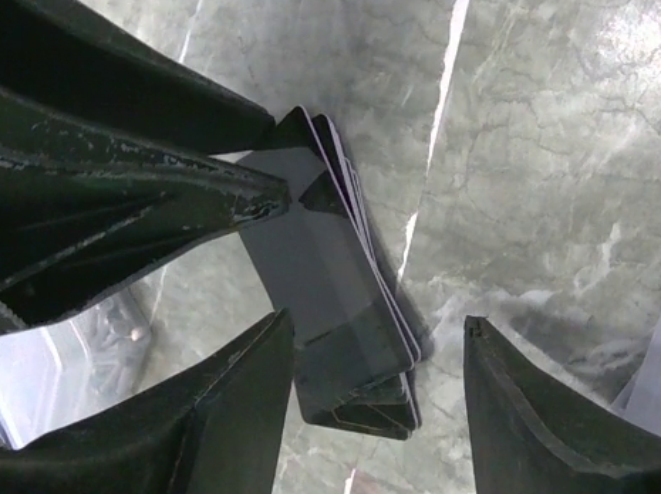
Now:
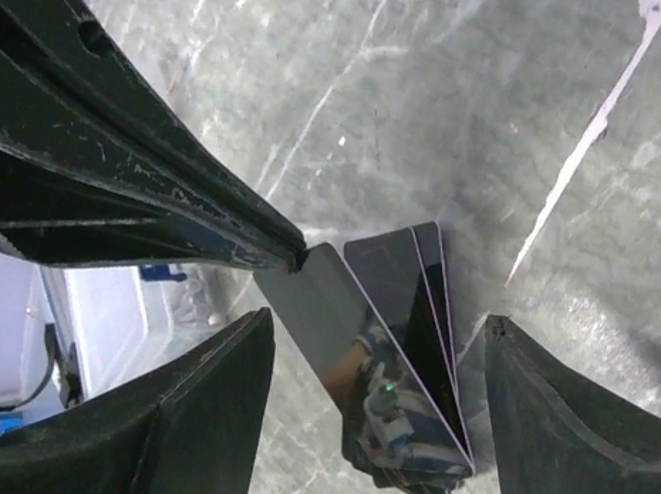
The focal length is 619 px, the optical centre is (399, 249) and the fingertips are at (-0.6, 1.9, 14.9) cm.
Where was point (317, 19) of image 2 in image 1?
out of view
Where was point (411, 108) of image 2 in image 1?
[276, 20]
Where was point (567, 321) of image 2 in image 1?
[504, 187]
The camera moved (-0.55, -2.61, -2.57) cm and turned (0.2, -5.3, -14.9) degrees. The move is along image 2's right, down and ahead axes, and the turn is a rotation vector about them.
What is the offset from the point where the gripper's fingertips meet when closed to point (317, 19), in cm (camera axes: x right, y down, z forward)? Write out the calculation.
Same point in image 1: out of view, so can't triangulate
Depth by eye ~ 26.6 cm
Right of the camera = (x - centre x) * depth / focal length = (317 - 399) * 26.6 / 619 = -3.5 cm
Down from the camera = (y - centre y) * depth / focal length = (19 - 249) * 26.6 / 619 = -9.9 cm
From the fingertips = (right, down, depth) - fingertips = (-3.5, -9.9, 26.6) - (-0.6, 1.9, 14.9) = (-2.9, -11.8, 11.7) cm
Between the fingers? no
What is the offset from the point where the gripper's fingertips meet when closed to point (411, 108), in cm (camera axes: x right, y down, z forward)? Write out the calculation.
Same point in image 1: (276, 20)
Lens distortion: small
With the camera's turn undone = (276, 20) rotated by (-0.2, 5.3, 14.9) degrees = (396, 8)
Parallax in y = 8 - 108 = -100 px
Pixels from centre = 8 - 249 = -241 px
Depth = (focal length * move down - pixels from centre * move ahead) / parallax = (619 * (-2.61) - (-241) * (-2.57)) / (-100) = (-1615.59 - 619.37) / (-100) = -2234.96 / (-100) = 22.3 cm
Right of the camera = (x - centre x) * depth / focal length = (411 - 399) * 22.3 / 619 = 0.4 cm
Down from the camera = (y - centre y) * depth / focal length = (108 - 249) * 22.3 / 619 = -5.1 cm
From the fingertips = (right, down, depth) - fingertips = (0.4, -5.1, 22.3) - (-0.6, 1.9, 14.9) = (1.0, -7.0, 7.4) cm
Between the fingers? no
